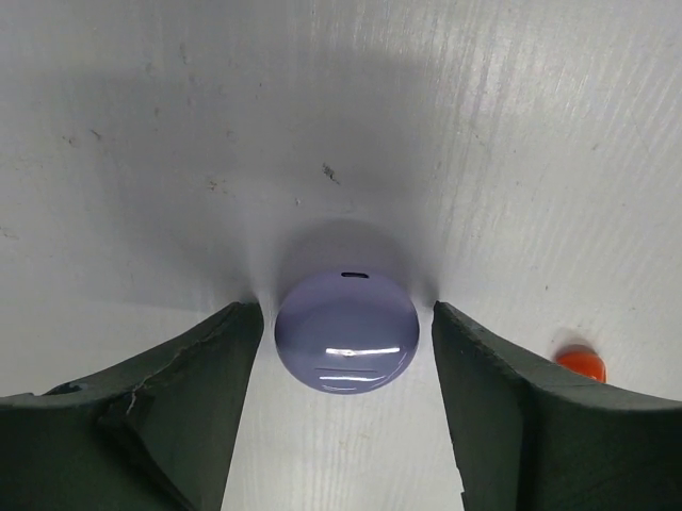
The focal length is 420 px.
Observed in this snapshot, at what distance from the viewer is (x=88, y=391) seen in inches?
2.66

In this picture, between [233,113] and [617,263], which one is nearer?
[233,113]

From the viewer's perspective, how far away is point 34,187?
0.397 ft

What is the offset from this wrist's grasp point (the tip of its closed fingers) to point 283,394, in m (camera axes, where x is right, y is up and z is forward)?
(-0.024, -0.038, 0.024)

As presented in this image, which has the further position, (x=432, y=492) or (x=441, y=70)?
(x=432, y=492)

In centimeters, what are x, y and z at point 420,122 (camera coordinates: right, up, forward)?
(2.2, 3.8, 11.5)

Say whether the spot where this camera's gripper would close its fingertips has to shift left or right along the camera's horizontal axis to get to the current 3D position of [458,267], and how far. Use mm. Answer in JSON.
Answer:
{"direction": "right", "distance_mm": 40}

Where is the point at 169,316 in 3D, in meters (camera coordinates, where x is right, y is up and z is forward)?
(-0.061, -0.020, 0.149)

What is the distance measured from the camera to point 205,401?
99 millimetres

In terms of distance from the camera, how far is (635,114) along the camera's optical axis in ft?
0.380

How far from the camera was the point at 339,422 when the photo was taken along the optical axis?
185mm

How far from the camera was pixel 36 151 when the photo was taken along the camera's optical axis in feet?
0.378

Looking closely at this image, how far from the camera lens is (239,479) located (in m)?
0.207

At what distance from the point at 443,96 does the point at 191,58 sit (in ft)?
0.216

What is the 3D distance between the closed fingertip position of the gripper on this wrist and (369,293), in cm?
2.3

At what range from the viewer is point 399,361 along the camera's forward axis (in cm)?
13.3

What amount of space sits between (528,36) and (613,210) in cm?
6.3

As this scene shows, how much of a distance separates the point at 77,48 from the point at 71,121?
0.019m

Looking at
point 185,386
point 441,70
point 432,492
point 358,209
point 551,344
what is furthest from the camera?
point 432,492

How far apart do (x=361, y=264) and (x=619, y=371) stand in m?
0.124

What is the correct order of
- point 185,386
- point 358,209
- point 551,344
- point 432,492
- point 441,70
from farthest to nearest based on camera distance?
point 432,492 → point 551,344 → point 358,209 → point 441,70 → point 185,386

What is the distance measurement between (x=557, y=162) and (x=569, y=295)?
0.176 feet

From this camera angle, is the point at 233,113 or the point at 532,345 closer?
the point at 233,113

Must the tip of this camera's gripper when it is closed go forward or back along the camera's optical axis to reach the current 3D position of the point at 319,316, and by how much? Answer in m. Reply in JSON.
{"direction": "back", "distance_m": 0.022}

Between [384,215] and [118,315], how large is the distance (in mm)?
100

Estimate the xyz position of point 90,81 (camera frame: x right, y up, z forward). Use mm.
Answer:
(-65, 46, 106)

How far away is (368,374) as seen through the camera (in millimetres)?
133
